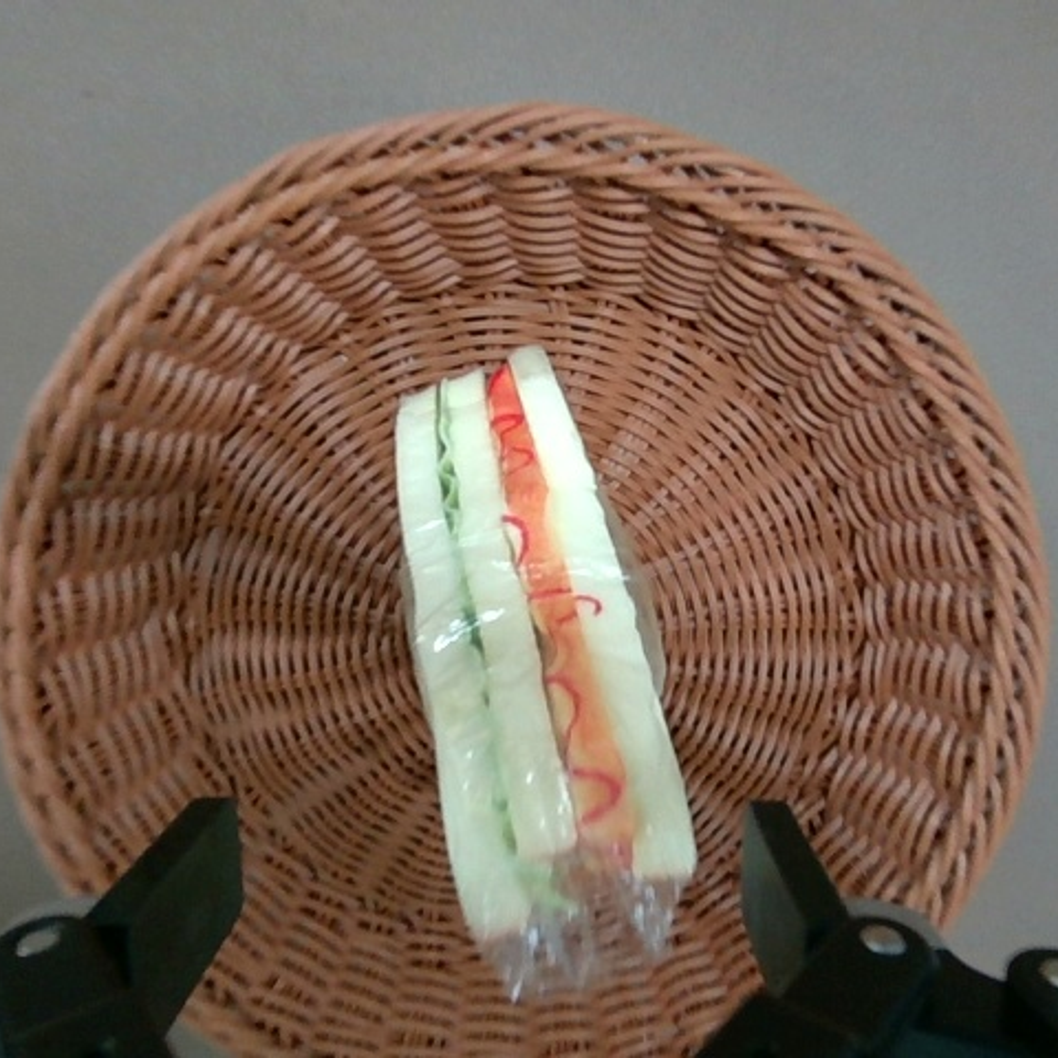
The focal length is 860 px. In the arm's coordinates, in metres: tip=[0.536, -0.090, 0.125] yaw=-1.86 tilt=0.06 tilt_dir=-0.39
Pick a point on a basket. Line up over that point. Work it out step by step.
Basket: at (807, 463)
Where the gripper would land: (500, 801)
Offset right in the image ~ 0.092 m
Offset up in the image ~ 0.064 m
Image right, in the arm's axes = (cos(yaw), sin(yaw)) = (cos(-1.86), sin(-1.86)) = (-0.285, -0.958)
Image up, in the arm's axes = (-sin(yaw), cos(yaw)) = (0.958, -0.285)
Move = offset right * image right + offset up * image up = 0.092 * (-0.285, -0.958) + 0.064 * (0.958, -0.285) = (0.035, -0.106) m
New position = tip + move = (0.536, -0.090) + (0.035, -0.106) = (0.571, -0.196) m
Distance to move = sqrt(0.035**2 + (-0.106)**2) = 0.112 m
Lined up already (within 0.02 m)? 0.112 >= 0.02, so no
